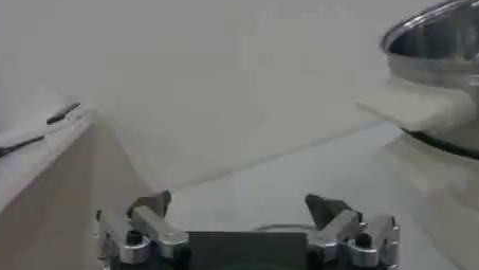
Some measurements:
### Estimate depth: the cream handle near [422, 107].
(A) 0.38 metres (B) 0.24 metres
B

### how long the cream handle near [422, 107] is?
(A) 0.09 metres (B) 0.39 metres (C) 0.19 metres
A

